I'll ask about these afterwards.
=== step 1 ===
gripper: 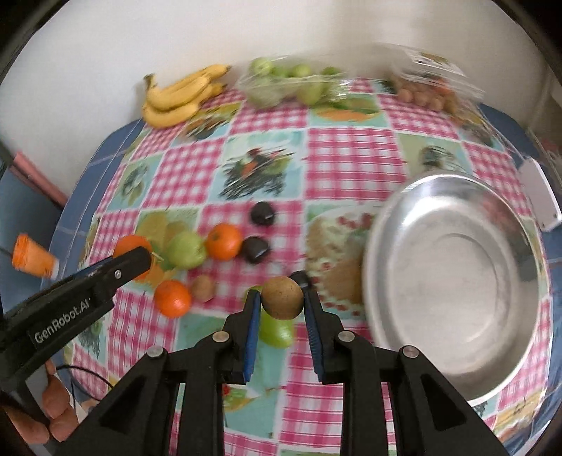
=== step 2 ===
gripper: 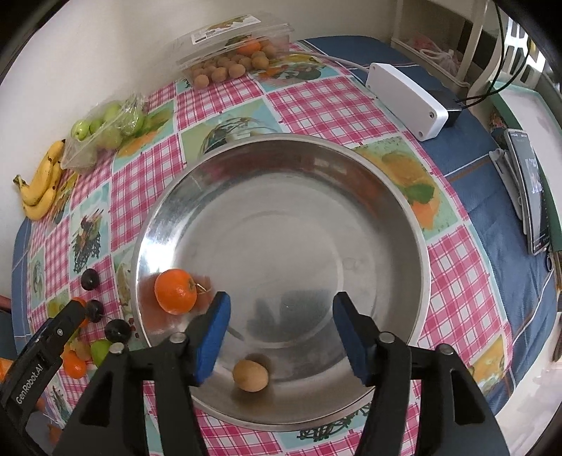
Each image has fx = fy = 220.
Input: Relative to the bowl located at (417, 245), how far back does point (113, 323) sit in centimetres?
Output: 2.3 cm
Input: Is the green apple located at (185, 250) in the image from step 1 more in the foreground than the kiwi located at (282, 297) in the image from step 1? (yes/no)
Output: No
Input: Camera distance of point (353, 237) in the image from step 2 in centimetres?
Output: 16.6 cm
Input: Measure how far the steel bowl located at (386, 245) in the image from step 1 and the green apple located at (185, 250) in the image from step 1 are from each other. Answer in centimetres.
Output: 18.3 cm
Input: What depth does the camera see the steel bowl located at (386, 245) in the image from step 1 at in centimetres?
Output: 17.2 cm
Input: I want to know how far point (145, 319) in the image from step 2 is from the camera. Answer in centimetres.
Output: 14.0 cm
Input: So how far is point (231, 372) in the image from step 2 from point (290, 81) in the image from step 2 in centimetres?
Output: 33.7 cm
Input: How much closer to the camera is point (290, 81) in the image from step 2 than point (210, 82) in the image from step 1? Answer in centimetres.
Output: 11.7 cm
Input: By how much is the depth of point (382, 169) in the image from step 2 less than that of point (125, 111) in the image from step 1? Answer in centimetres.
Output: 24.1 cm
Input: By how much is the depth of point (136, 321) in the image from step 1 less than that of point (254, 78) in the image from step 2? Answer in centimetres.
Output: 4.2 cm
